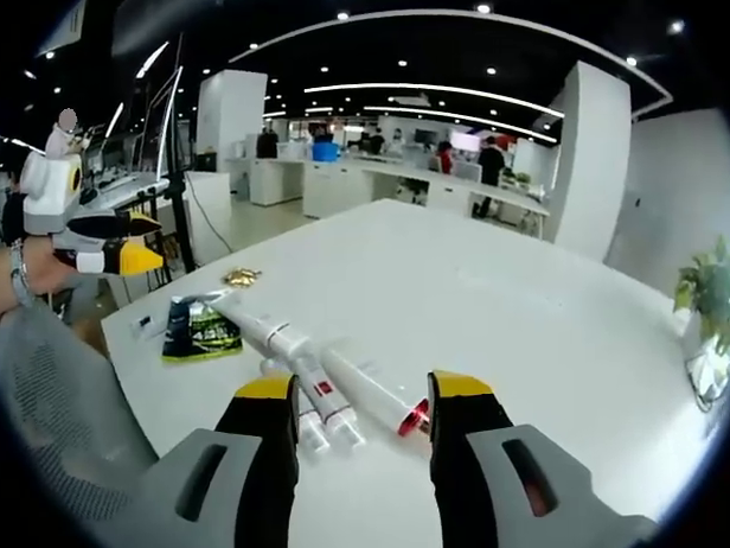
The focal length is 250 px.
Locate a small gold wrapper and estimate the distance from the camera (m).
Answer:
(239, 275), 0.442 m

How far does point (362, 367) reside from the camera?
240mm

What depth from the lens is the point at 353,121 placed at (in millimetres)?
4885

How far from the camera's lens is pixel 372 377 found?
0.229m

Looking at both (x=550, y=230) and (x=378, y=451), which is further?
(x=550, y=230)

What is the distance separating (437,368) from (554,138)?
633.4 cm

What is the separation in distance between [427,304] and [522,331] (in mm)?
180

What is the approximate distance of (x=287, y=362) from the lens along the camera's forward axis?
25.5 centimetres

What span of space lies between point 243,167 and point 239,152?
1.028ft

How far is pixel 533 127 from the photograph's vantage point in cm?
395.1

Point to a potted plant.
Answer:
(710, 294)

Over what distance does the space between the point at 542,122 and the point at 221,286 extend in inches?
252.44

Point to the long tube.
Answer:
[279,336]

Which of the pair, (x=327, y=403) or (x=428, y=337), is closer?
(x=327, y=403)

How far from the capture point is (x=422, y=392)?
0.261 m

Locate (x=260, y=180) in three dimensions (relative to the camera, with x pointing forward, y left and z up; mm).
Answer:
(3285, 1549, 1365)

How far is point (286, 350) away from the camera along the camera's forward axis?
267 millimetres

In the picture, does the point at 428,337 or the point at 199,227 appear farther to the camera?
the point at 199,227

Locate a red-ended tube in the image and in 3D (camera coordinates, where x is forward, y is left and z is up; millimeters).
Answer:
[379, 401], at (214, -14, -120)

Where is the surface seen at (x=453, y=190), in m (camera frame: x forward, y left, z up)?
(2.196, -0.846, 0.794)

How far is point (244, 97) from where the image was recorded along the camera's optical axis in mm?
3242
